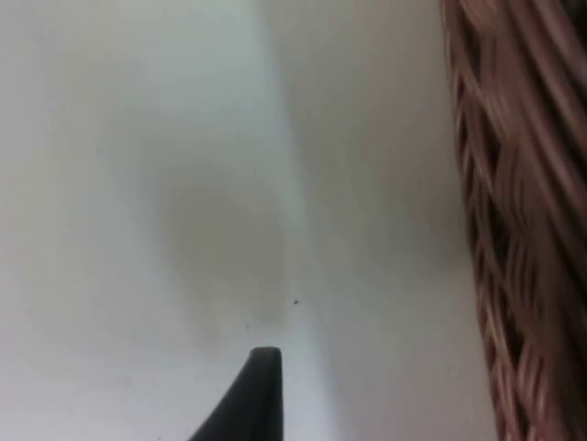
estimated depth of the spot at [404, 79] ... 5.9 in
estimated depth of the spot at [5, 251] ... 5.0 in
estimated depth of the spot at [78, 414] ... 5.3 in
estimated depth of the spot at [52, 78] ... 5.0 in
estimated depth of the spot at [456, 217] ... 6.2 in
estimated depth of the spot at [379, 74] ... 5.8 in
